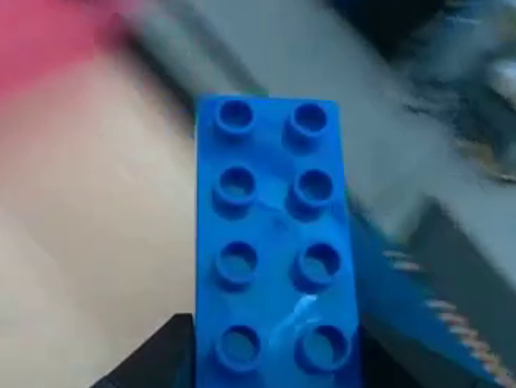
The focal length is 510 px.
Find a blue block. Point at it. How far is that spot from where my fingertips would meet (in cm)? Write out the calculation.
Where the fingertips would meet: at (269, 334), depth ≈ 10.9 cm
Blue block: at (275, 304), depth ≈ 9.6 cm
Ahead = object depth - fingertip depth = 9.6 - 10.9 = -1.3 cm
Right of the fingertips ≈ 0.0 cm
Down from the fingertips ≈ -0.8 cm
Distance = √(ahead² + right² + down²) = √((-1.3)² + 0.0² + (-0.8)²) = 1.5 cm
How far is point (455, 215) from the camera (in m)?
2.058
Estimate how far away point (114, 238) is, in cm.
31.3
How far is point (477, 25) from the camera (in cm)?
235.9
